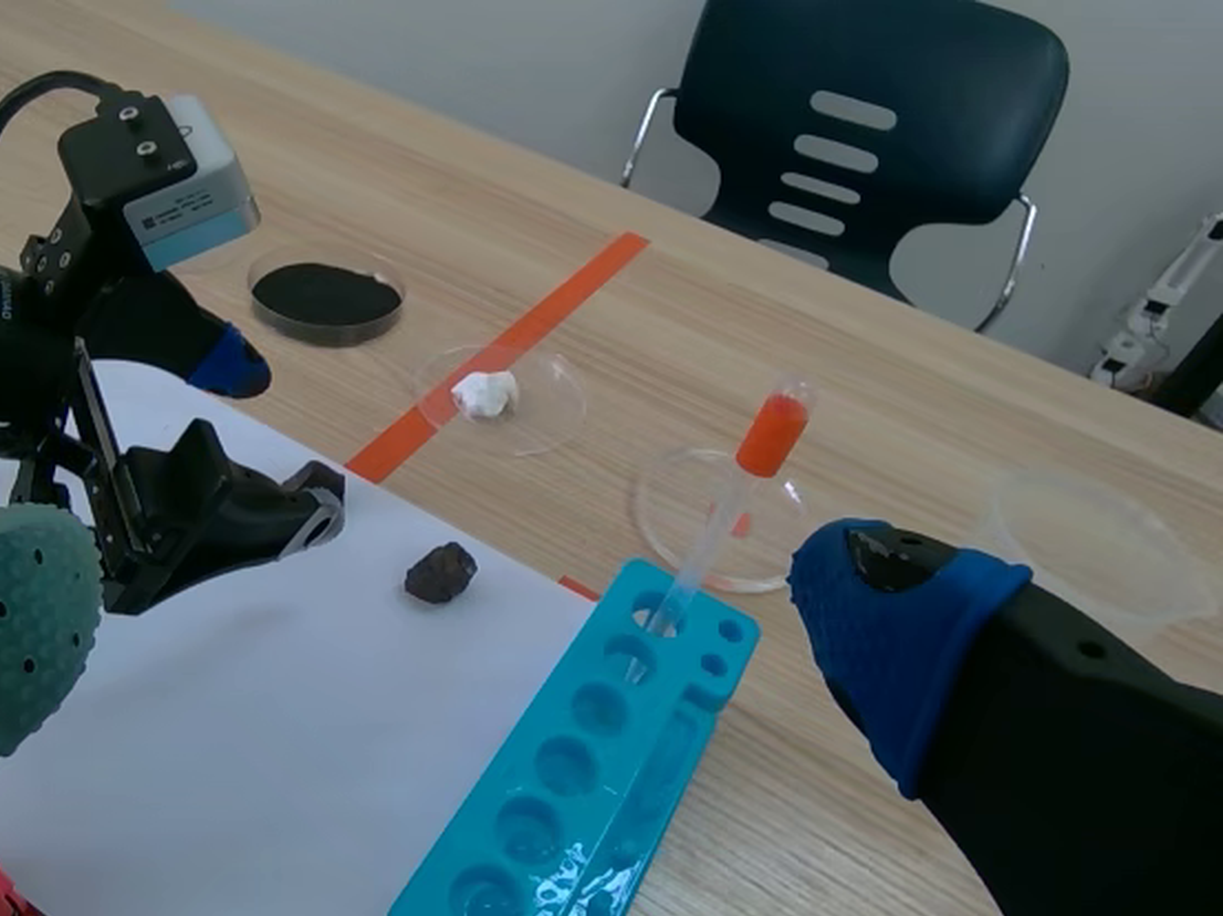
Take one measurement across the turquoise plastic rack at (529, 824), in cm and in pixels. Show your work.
Real size ≈ 5.3 cm
Edge pixels: (467, 795), (640, 878)
Apparent size = sqrt((640 - 467)^2 + (878 - 795)^2) = 192 px
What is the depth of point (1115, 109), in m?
1.45
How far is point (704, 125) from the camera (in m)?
1.19
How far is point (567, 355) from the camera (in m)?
0.50
